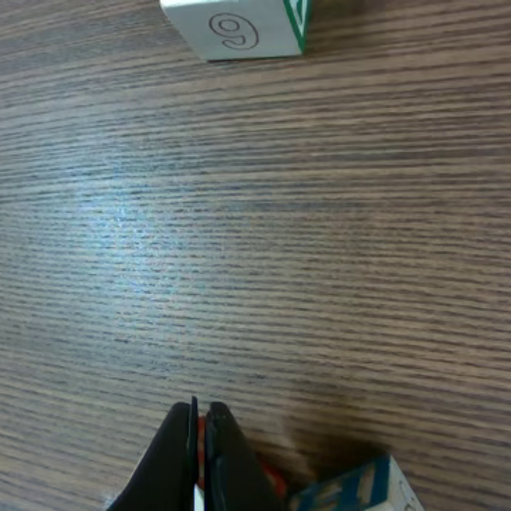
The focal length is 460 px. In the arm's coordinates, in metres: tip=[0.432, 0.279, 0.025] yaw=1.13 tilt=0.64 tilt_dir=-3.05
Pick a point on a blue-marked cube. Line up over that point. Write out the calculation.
Blue-marked cube: pixel (364, 490)
Going straight down, the gripper lands at: (244, 395)
Error right in the picture: about 0.031 m
Error up in the picture: about -0.014 m
Picture right, in the arm's axes = (cos(yaw), sin(yaw)) = (cos(1.13), sin(1.13)) = (0.427, 0.904)
Picture up, in the arm's axes = (-sin(yaw), cos(yaw)) = (-0.904, 0.427)
Move = error right * picture right + error up * picture up = 0.031 * (0.427, 0.904) + (-0.014) * (-0.904, 0.427) = (0.026, 0.022) m
Goal = tip + move = (0.432, 0.279) + (0.026, 0.022) = (0.458, 0.301) m
Distance to move = sqrt(0.026^2 + 0.022^2) = 0.034 m
Lined up to begin with (within 0.02 m)? 0.034 >= 0.02, so no
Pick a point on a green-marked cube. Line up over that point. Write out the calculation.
Green-marked cube: pixel (240, 26)
Going straight down, the gripper lands at: (244, 395)
Error right in the picture: about 0.007 m
Error up in the picture: about 0.094 m
Picture right, in the arm's axes = (cos(yaw), sin(yaw)) = (cos(1.13), sin(1.13)) = (0.427, 0.904)
Picture up, in the arm's axes = (-sin(yaw), cos(yaw)) = (-0.904, 0.427)
Move = error right * picture right + error up * picture up = 0.007 * (0.427, 0.904) + 0.094 * (-0.904, 0.427) = (-0.082, 0.046) m
Goal = tip + move = (0.432, 0.279) + (-0.082, 0.046) = (0.350, 0.325) m
Distance to move = sqrt((-0.082)^2 + 0.046^2) = 0.094 m
Lined up to begin with (within 0.02 m)? 0.094 >= 0.02, so no
